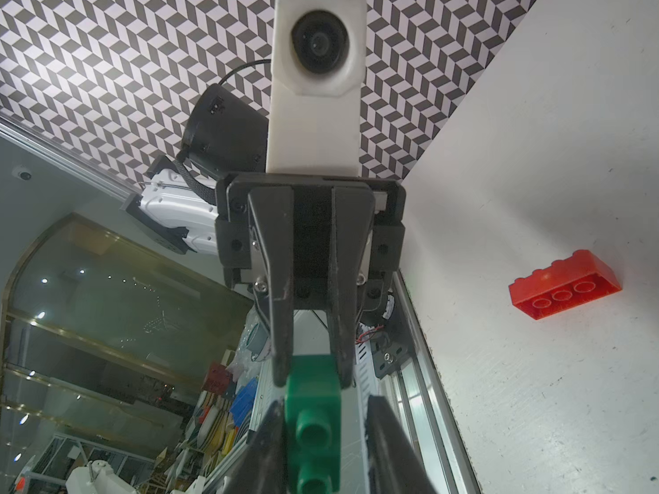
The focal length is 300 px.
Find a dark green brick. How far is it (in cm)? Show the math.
Position in the image: (312, 393)
Endpoints: (284, 424), (341, 424)
Size in the image = 341 - 284 = 57 px
Actual size ≈ 1.5 cm
Distance = focal length * actual size / size in the image = 300 * 1.5 / 57 = 7.9 cm
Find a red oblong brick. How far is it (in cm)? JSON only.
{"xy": [566, 290], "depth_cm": 22.3}
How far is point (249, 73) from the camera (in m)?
0.551
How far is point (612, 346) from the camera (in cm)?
19.6
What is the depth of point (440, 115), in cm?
58.7
